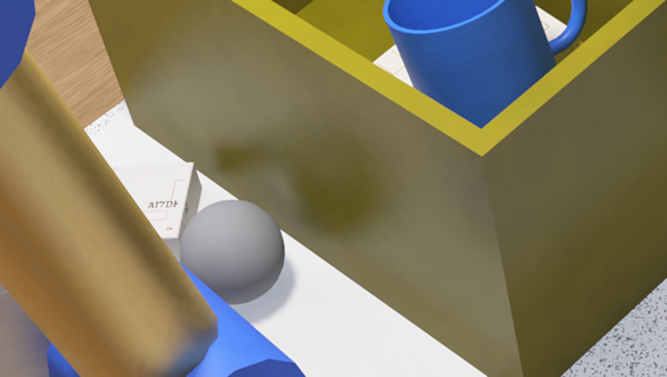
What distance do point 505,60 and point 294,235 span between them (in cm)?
19.5

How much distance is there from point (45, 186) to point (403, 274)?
0.334 metres

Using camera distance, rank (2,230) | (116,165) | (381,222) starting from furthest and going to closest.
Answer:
(116,165)
(381,222)
(2,230)

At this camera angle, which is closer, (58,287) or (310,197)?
(58,287)

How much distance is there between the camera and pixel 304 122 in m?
1.180

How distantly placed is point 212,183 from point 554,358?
0.294 meters

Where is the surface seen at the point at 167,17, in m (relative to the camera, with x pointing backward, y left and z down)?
(-1.240, 0.102, -0.105)

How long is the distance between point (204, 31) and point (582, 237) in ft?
0.851

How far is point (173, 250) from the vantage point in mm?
1310

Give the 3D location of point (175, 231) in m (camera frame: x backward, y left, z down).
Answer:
(-1.302, 0.102, 0.028)

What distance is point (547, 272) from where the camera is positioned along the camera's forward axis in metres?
1.135

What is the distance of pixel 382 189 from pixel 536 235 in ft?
0.327

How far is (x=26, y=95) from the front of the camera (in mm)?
906

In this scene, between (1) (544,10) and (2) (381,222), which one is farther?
(1) (544,10)

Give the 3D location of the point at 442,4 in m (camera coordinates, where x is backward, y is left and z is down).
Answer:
(-1.277, -0.069, -0.117)

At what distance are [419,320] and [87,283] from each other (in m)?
0.307

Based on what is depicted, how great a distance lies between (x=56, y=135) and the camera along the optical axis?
0.930m

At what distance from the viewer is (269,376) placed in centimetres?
109.2

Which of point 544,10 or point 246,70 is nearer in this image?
point 246,70

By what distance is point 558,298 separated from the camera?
115.7cm

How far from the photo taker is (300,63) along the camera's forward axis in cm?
113.2

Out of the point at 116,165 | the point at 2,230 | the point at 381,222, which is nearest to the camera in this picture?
the point at 2,230

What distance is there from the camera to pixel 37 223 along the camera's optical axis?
0.944 m
